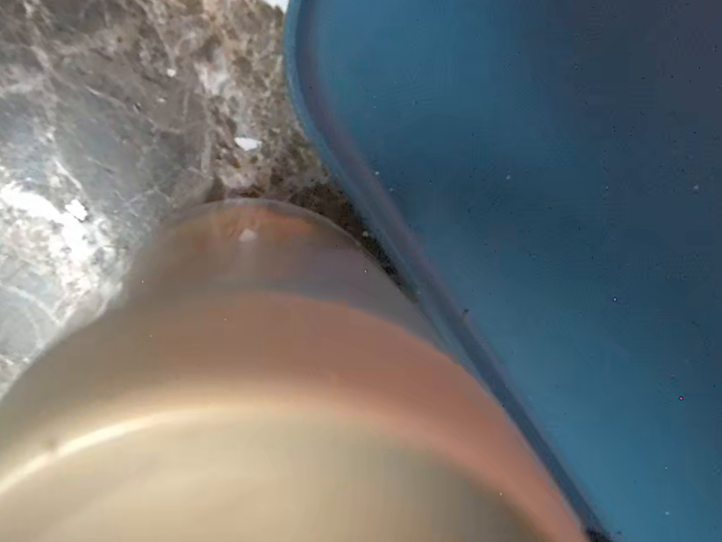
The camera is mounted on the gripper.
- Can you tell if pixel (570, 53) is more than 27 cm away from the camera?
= No.
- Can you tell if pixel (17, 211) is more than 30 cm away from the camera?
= No.
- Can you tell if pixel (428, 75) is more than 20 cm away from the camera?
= No.
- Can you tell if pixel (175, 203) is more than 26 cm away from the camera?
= No.
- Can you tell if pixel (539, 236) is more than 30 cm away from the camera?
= No.
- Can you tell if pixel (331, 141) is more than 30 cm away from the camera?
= No.
